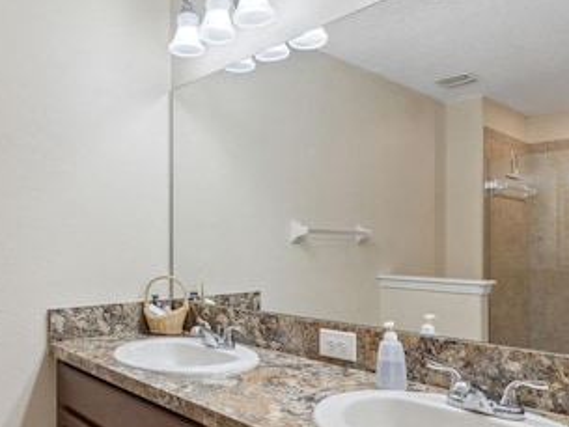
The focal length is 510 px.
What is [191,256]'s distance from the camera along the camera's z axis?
2.11 m

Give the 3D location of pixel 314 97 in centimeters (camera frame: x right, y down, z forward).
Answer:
(8, -39, 183)

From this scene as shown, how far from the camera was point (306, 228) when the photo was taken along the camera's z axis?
1.83m

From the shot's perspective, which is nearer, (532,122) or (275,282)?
(532,122)

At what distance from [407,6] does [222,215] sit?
980 millimetres

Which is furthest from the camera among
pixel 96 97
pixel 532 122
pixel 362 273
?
pixel 96 97

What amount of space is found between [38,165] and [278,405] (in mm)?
1213

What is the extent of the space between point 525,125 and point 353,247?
1.87ft

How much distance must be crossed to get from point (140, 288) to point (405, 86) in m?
1.23

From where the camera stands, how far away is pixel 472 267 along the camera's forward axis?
141cm

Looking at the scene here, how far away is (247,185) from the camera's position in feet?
6.67

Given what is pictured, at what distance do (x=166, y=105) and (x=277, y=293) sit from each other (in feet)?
3.17

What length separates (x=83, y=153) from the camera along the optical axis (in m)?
1.88

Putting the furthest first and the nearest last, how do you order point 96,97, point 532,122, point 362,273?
1. point 96,97
2. point 362,273
3. point 532,122

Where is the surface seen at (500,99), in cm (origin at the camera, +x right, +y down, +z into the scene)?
(52, -28, 141)

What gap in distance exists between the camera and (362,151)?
5.57 ft

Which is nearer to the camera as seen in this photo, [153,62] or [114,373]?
[114,373]

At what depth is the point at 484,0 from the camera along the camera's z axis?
4.69ft

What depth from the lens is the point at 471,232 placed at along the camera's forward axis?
4.69 feet

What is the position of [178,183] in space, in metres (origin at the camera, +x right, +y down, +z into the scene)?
(-0.47, -0.13, 2.17)

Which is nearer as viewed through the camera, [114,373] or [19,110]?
[114,373]

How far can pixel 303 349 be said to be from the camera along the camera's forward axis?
1.70 meters

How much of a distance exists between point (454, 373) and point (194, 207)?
4.01 feet
